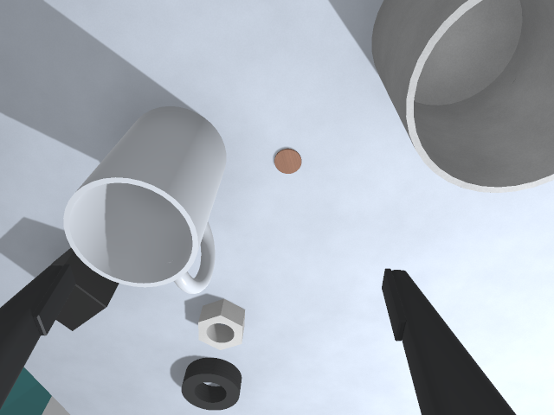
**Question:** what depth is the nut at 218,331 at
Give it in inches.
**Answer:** 16.2

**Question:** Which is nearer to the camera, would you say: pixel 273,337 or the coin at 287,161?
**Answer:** coin at 287,161

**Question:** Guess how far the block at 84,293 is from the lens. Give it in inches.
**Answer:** 13.5

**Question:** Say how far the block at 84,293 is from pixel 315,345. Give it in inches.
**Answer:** 8.3

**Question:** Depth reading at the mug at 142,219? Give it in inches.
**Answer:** 12.0

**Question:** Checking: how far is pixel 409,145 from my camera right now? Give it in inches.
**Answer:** 12.3

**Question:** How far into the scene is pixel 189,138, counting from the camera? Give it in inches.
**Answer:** 10.9

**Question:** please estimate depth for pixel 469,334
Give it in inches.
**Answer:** 16.0

